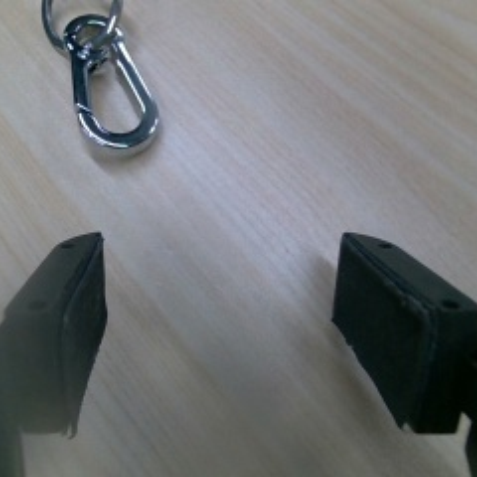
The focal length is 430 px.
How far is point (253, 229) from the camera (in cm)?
12.3
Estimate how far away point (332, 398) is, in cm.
11.1
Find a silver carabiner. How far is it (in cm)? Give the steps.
Position in the image: (120, 144)
Opposite edges: (75, 100), (136, 71)
Span in the image = sqrt((136 - 75)^2 + (100 - 71)^2) = 68 px
Real span ≈ 2.1 cm
Depth = focal length * real span / span in the image = 430 * 2.1 / 68 = 13.3 cm
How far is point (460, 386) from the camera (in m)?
0.068
